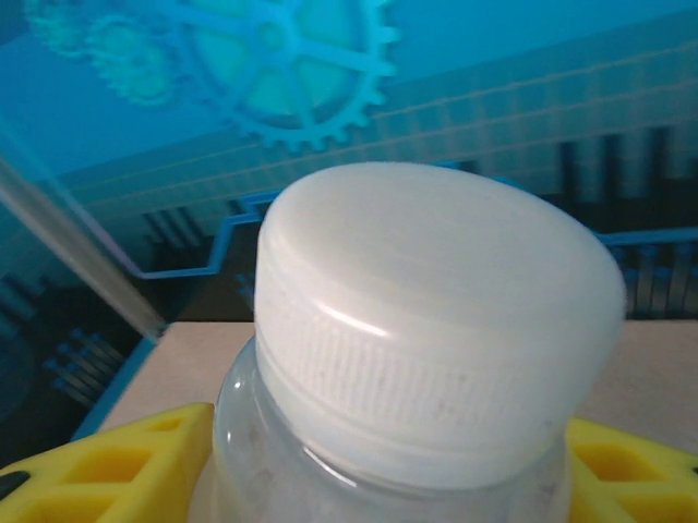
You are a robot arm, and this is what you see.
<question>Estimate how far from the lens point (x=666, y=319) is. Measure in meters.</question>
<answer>0.59 meters.</answer>
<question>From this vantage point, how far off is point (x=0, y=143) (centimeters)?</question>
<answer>74 centimeters.</answer>
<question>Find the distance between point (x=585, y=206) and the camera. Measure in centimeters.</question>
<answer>51 centimeters.</answer>
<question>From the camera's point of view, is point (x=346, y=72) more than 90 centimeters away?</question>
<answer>No.</answer>
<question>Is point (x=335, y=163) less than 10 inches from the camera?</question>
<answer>No.</answer>
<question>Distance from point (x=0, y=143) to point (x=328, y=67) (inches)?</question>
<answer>25 inches.</answer>
